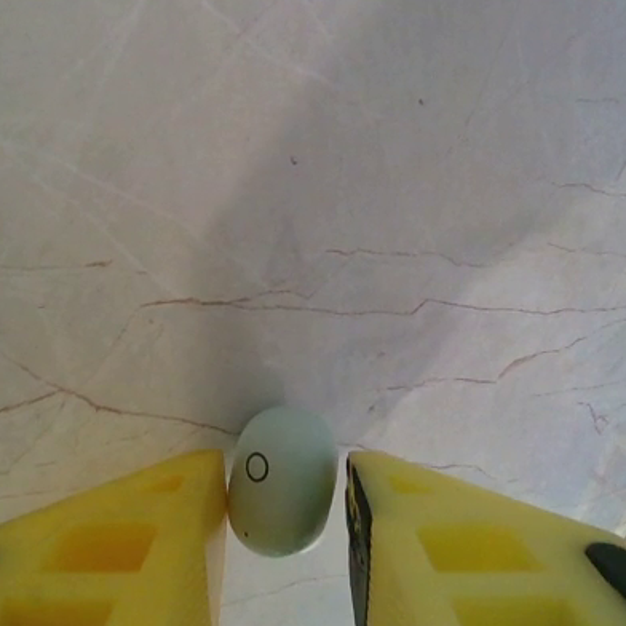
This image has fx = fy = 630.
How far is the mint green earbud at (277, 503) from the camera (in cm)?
8.7
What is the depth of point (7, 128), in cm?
6.5
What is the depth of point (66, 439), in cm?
8.2
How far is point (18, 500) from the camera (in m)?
0.081
